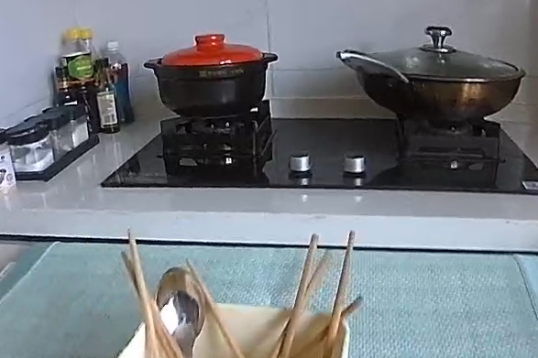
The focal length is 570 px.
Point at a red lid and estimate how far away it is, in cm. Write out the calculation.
Position in the image: (209, 52)
Opposite edges: (168, 53), (249, 46)
Size in pixels = √((249 − 168)² + (53 − 46)²) = 81 px
Actual size ≈ 15.6 cm
Distance from the camera = focal length × actual size / size in pixels = 570 × 15.6 / 81 = 109.8 cm
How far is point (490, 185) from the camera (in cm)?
80.6
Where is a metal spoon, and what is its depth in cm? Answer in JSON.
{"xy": [179, 309], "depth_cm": 46.1}
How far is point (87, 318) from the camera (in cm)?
69.7
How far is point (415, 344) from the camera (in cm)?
58.1
